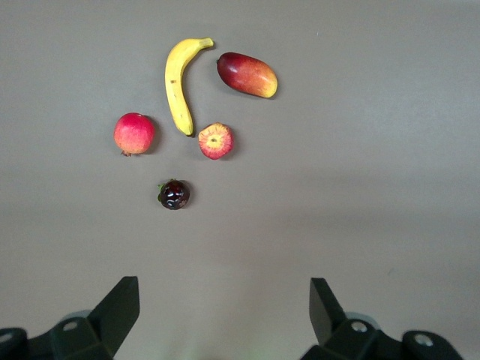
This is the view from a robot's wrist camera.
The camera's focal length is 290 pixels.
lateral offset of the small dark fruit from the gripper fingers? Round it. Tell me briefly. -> Estimate: 13cm left.
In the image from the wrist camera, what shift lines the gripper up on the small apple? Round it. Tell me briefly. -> Approximately 4cm left and 11cm up.
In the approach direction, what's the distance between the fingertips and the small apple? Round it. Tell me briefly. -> Approximately 39cm.
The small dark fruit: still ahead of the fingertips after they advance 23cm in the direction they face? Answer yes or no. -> yes
